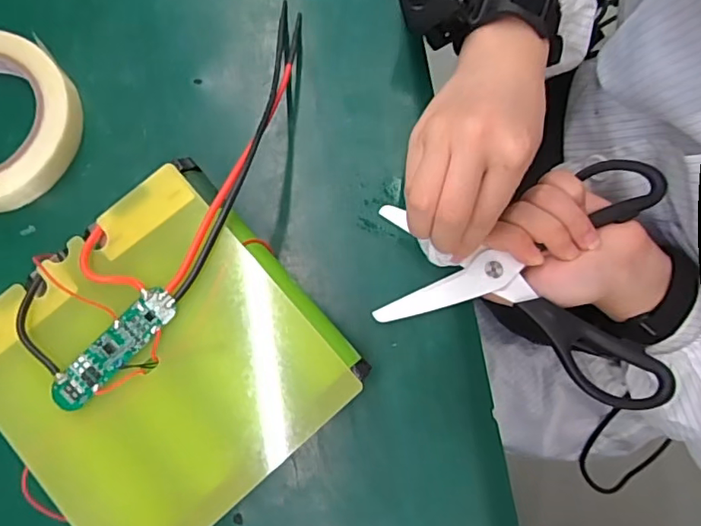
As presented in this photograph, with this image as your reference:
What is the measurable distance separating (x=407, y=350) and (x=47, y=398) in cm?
18.5

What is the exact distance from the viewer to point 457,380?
318 millimetres

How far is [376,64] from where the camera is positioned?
350 millimetres

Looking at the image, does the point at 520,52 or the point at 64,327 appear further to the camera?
the point at 520,52

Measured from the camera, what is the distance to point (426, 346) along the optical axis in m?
0.318

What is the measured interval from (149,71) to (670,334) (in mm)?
371

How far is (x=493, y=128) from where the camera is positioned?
0.866 ft

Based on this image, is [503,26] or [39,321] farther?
[503,26]

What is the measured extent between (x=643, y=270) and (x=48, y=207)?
366 millimetres

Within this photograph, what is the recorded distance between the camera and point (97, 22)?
14.16 inches

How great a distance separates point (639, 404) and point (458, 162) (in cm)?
17.1

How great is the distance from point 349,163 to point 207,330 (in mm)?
144

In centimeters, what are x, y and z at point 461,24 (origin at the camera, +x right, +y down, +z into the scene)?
(6.4, -13.8, 31.5)

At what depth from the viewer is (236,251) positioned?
0.844 feet

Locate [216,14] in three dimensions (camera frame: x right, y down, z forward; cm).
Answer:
(-8.9, -16.5, 36.2)

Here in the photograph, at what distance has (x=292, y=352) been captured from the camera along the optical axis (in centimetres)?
25.0

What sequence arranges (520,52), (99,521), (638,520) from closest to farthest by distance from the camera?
(99,521) → (520,52) → (638,520)

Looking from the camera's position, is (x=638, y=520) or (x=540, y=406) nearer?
(x=540, y=406)

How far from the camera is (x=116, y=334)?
0.811 feet

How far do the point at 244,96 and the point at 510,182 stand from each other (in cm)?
18.1

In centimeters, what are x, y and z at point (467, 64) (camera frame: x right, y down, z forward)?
(6.6, -11.3, 30.8)

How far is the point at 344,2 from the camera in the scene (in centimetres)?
36.0

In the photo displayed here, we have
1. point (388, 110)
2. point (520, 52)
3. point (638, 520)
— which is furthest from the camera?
point (638, 520)
